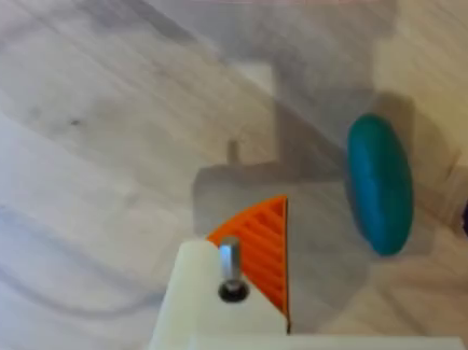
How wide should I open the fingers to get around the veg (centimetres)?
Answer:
3.4 centimeters
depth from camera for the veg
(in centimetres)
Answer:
22.5 centimeters
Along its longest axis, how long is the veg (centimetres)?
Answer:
8.7 centimeters
